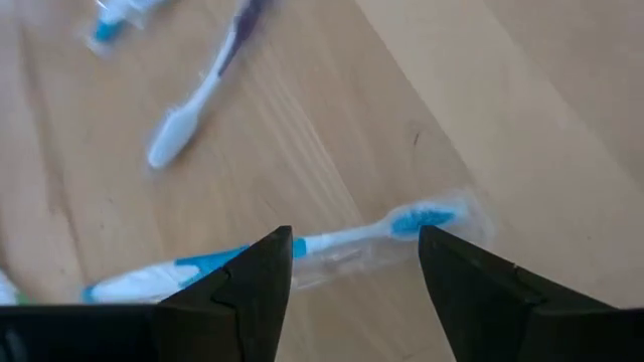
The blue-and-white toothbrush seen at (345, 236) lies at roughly 5.4 in from the camera.
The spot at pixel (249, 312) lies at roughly 2.5 in from the camera.
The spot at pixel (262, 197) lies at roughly 6.0 in from the camera.
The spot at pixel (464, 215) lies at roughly 5.0 in from the camera.
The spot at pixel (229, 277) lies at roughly 2.7 in from the camera.
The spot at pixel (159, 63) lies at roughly 7.3 in from the camera.
